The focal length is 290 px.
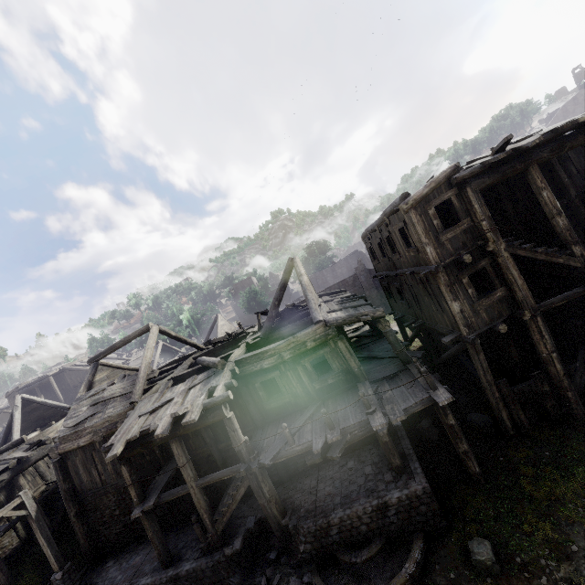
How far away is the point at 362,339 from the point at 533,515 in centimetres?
1061

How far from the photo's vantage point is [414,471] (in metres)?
9.85

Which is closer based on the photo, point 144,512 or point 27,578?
point 144,512

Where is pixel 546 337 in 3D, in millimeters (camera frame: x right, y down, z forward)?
(9004, 1606, 10383)

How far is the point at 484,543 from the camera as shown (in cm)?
820

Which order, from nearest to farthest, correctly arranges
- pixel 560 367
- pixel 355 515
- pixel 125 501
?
1. pixel 355 515
2. pixel 560 367
3. pixel 125 501

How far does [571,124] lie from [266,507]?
1695 cm

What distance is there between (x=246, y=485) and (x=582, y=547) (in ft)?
31.7

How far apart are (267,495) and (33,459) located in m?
16.5

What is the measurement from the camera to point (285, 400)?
1258cm

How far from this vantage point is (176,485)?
13.3m

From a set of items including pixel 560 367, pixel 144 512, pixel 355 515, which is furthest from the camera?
pixel 144 512

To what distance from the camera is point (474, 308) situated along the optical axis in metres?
10.7

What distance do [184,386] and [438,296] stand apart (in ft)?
36.2

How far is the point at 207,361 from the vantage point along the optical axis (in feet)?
44.2

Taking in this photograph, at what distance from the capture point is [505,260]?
1049cm

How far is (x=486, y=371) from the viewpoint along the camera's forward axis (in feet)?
35.1

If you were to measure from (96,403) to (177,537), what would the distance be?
23.5ft

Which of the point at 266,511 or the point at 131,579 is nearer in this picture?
the point at 266,511

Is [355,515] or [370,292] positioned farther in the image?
[370,292]

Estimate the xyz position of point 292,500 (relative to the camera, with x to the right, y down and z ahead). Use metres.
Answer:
(0.02, 8.14, 11.45)

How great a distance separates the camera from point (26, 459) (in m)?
17.4

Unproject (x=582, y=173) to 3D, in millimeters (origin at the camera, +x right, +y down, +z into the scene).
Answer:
(12263, -5040, 12359)
